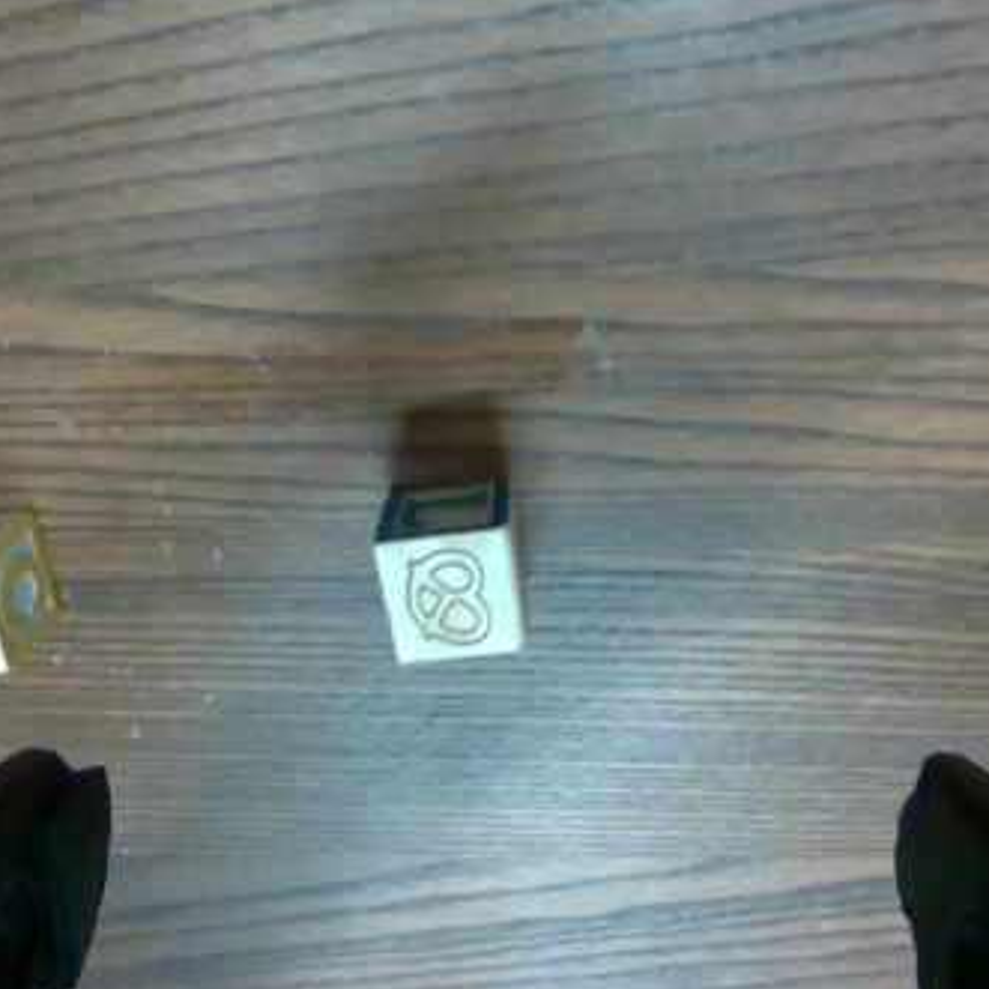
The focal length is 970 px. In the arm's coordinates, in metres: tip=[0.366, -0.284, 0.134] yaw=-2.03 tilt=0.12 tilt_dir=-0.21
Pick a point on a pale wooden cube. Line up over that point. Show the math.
Pale wooden cube: at (446, 527)
Going straight down, the gripper lands at: (482, 412)
Offset right in the image ~ -0.008 m
Offset up in the image ~ -0.018 m
Image right, in the arm's axes = (cos(yaw), sin(yaw)) = (cos(-2.03), sin(-2.03)) = (-0.443, -0.896)
Image up, in the arm's axes = (-sin(yaw), cos(yaw)) = (0.896, -0.443)
Move = offset right * image right + offset up * image up = -0.008 * (-0.443, -0.896) + (-0.018) * (0.896, -0.443) = (-0.013, 0.015) m
Goal = tip + move = (0.366, -0.284) + (-0.013, 0.015) = (0.353, -0.269) m
Distance to move = sqrt((-0.013)**2 + 0.015**2) = 0.01985 m
Lined up before moving (within 0.02 m)? 0.01985 < 0.02, so yes
